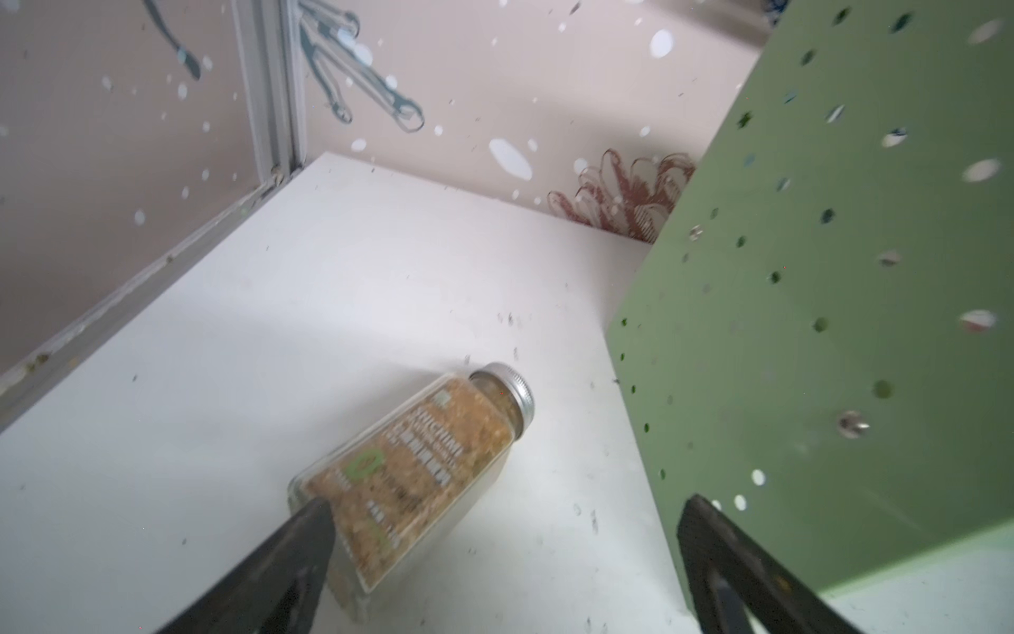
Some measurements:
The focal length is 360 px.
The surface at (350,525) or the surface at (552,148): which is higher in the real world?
The surface at (552,148)
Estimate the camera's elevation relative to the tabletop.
19.5 cm
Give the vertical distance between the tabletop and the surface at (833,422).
11.6 cm
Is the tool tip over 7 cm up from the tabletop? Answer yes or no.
Yes
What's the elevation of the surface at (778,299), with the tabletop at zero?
13.0 cm
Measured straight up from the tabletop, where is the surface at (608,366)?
0.0 cm
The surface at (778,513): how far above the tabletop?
7.6 cm
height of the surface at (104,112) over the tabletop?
6.5 cm
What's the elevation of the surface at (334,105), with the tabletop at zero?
4.8 cm
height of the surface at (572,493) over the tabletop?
0.0 cm
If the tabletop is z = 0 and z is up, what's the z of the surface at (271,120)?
2.3 cm
